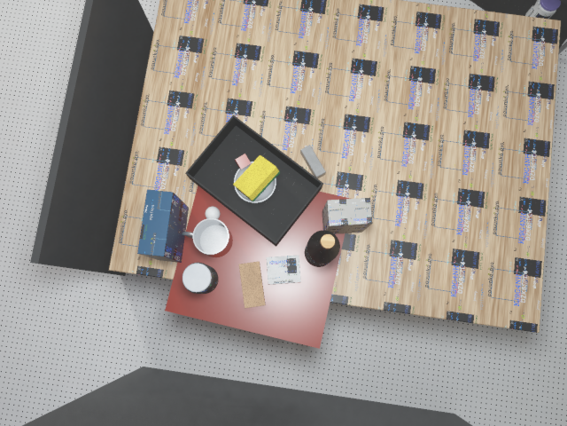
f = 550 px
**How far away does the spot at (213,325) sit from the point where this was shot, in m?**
The camera is 2.07 m from the spot at (213,325).

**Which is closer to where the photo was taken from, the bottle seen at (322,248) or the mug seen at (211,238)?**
The bottle is closer.

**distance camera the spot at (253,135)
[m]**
Close to 1.47 m.

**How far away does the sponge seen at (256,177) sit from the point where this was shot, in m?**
The depth is 1.41 m.

